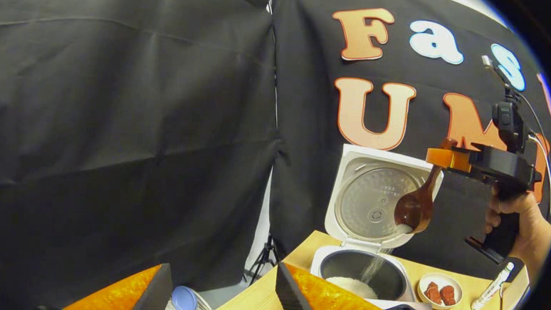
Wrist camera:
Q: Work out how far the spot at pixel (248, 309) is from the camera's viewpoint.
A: 406 mm.
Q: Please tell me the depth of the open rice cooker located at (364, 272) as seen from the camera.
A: 479 mm.
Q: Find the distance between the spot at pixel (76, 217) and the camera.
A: 352 mm.
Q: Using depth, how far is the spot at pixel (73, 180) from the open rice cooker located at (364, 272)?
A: 738 mm.
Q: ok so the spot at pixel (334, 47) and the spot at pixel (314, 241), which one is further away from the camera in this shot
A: The spot at pixel (334, 47).
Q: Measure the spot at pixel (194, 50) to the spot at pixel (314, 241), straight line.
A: 865 mm.
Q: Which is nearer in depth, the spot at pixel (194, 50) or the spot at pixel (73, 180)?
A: The spot at pixel (73, 180).
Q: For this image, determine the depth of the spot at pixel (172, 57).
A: 542 mm.
